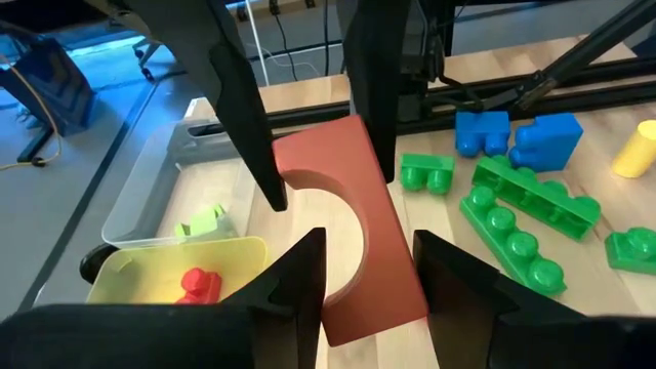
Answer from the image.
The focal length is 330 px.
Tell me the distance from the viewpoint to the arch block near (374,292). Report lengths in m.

It's roughly 0.091 m from the lens.

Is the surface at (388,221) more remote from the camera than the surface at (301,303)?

yes

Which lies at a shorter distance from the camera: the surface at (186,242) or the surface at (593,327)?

The nearer one is the surface at (593,327).

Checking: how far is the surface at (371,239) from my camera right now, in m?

Roughly 0.093 m.

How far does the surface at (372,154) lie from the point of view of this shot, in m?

Its depth is about 0.098 m.

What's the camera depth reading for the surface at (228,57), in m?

0.092 m from the camera.

